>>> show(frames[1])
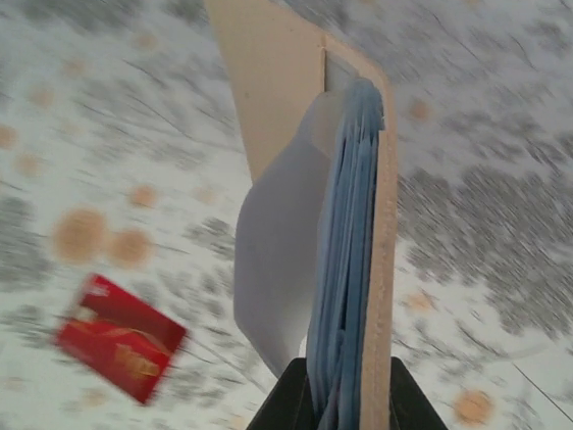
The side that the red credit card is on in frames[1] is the left.
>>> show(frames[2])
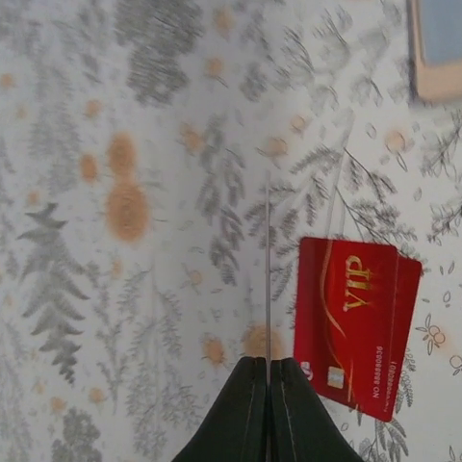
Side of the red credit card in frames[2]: right.
